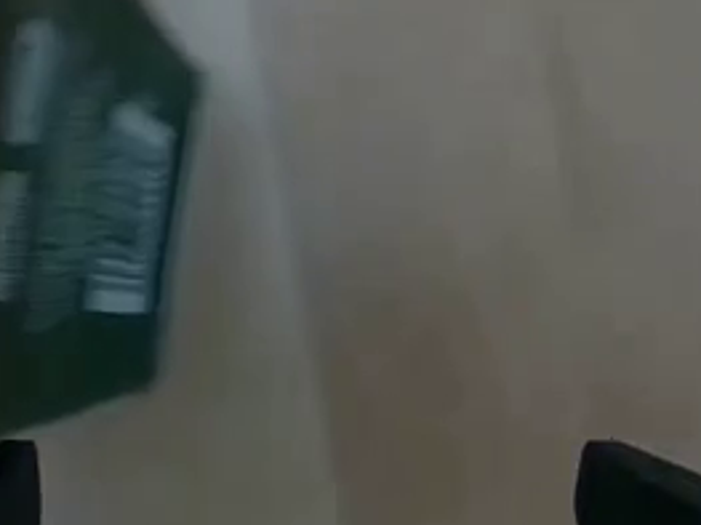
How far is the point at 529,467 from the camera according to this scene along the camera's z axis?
13.8cm

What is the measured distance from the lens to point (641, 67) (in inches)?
5.58

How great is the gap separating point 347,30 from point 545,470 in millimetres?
77

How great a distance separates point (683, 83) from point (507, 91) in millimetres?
26

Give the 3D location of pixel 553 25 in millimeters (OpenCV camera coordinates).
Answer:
(31, -37, 143)

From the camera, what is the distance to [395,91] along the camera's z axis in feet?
0.468

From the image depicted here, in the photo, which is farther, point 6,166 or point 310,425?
point 310,425

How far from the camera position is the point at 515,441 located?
0.454 ft

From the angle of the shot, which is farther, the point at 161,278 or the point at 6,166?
the point at 161,278

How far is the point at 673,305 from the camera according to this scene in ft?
0.456

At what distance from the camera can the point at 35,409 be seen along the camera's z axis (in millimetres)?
93

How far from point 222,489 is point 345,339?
32 mm

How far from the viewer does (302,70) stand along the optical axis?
0.143m

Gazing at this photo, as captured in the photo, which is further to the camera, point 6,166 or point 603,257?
point 603,257

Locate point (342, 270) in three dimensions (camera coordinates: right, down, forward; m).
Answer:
(-0.002, 0.001, 0.141)

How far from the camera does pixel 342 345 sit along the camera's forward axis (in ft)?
0.459

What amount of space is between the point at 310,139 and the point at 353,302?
1.07 inches

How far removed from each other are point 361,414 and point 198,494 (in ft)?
0.098

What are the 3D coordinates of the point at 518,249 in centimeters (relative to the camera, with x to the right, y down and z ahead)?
(2.6, -0.2, 14.0)

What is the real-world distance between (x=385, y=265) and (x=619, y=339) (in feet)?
0.124

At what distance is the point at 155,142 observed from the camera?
0.405ft
